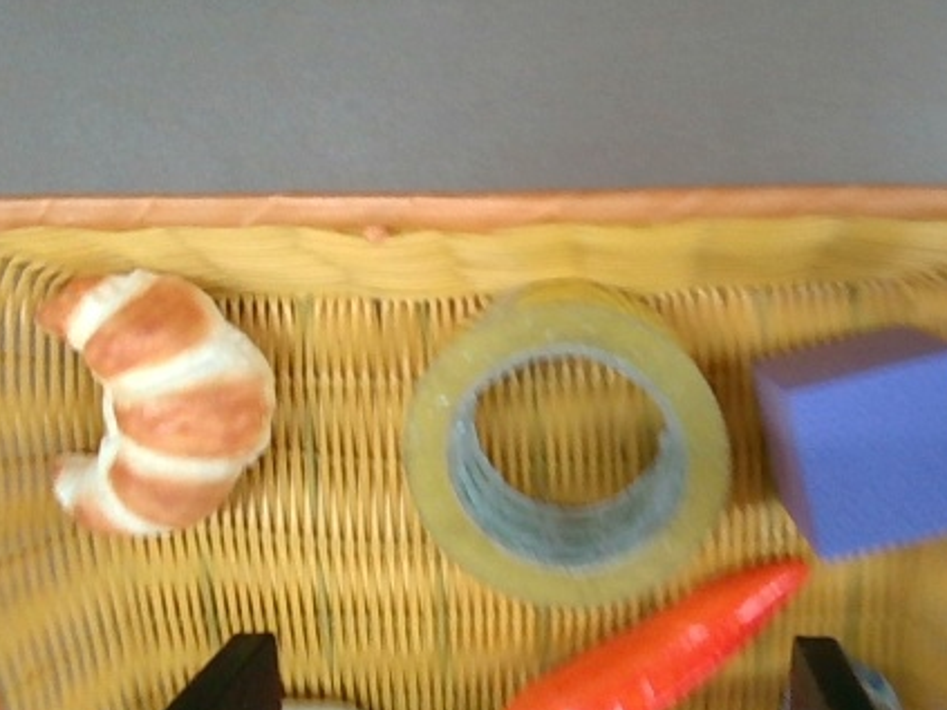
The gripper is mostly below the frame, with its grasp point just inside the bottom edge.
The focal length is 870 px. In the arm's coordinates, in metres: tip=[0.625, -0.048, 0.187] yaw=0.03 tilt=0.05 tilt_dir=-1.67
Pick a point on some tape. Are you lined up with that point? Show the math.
Tape: at (610, 549)
Where the gripper would land: (566, 451)
Gap right in the picture: about 0.016 m
Gap up in the picture: about -0.028 m
Picture right, in the arm's axes = (cos(yaw), sin(yaw)) = (cos(0.03), sin(0.03)) = (1.000, 0.030)
Picture up, in the arm's axes = (-sin(yaw), cos(yaw)) = (-0.030, 1.000)
Move = gap right * picture right + gap up * picture up = 0.016 * (1.000, 0.030) + (-0.028) * (-0.030, 1.000) = (0.017, -0.028) m
Target = tip + move = (0.625, -0.048) + (0.017, -0.028) = (0.642, -0.076) m
Distance to move = sqrt(0.017^2 + (-0.028)^2) = 0.033 m
Lined up (within 0.02 m)? 0.033 >= 0.02, so no
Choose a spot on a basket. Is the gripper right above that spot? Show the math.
Basket: at (72, 630)
Where the gripper would land: (566, 451)
Gap right in the picture: about -0.197 m
Gap up in the picture: about -0.065 m
Picture right, in the arm's axes = (cos(yaw), sin(yaw)) = (cos(0.03), sin(0.03)) = (1.000, 0.030)
Picture up, in the arm's axes = (-sin(yaw), cos(yaw)) = (-0.030, 1.000)
Move = gap right * picture right + gap up * picture up = -0.197 * (1.000, 0.030) + (-0.065) * (-0.030, 1.000) = (-0.195, -0.071) m
Target = tip + move = (0.625, -0.048) + (-0.195, -0.071) = (0.430, -0.119) m
Distance to move = sqrt((-0.195)^2 + (-0.071)^2) = 0.208 m
Lined up (within 0.02 m)? 0.208 >= 0.02, so no
